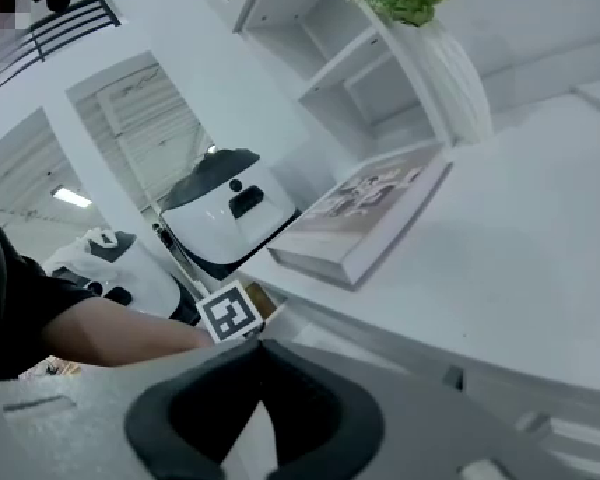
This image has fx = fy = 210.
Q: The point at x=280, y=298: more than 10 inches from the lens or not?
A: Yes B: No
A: A
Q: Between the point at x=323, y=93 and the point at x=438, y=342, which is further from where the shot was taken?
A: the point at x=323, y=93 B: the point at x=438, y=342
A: A
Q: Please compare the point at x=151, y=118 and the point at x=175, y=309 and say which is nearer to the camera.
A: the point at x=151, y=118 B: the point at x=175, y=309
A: B
